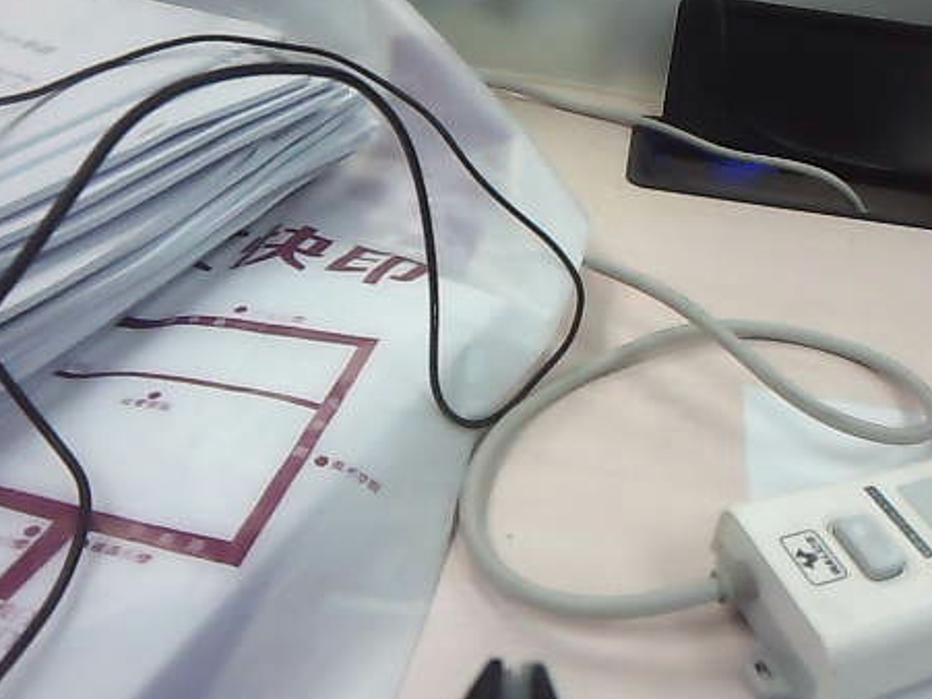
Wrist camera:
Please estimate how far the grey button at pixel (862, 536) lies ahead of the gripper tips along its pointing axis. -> 142 mm.
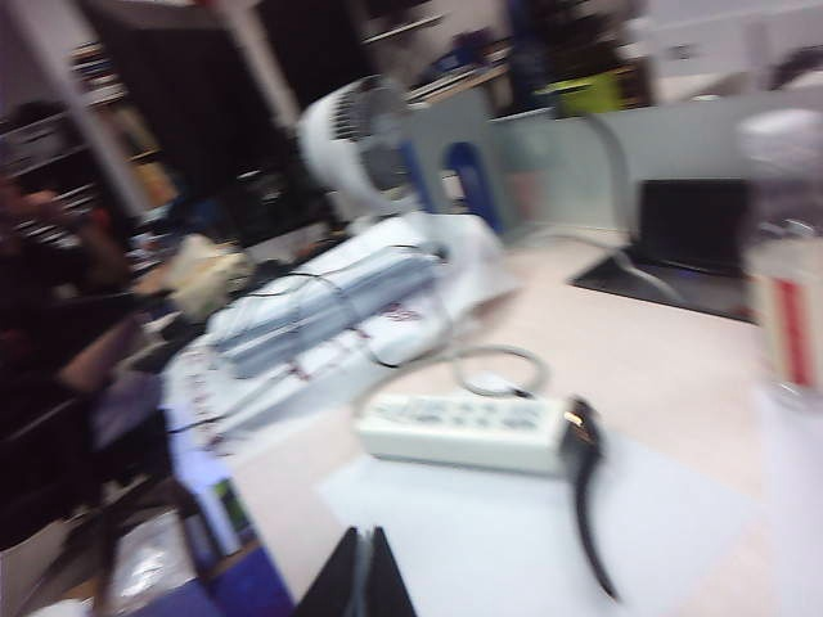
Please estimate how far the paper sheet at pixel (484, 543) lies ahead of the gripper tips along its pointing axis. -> 206 mm.
